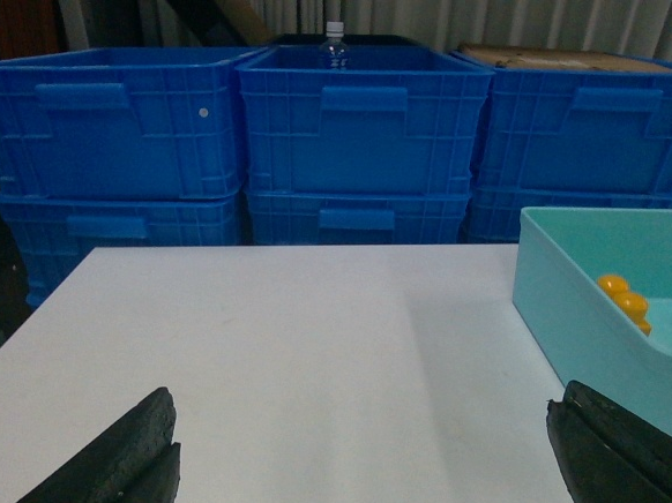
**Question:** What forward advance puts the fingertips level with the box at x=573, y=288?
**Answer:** It's 24 centimeters.

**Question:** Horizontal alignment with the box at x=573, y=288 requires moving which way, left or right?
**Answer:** Should be right.

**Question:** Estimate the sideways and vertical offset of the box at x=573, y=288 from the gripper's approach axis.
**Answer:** Go 18 centimeters right and 12 centimeters down.

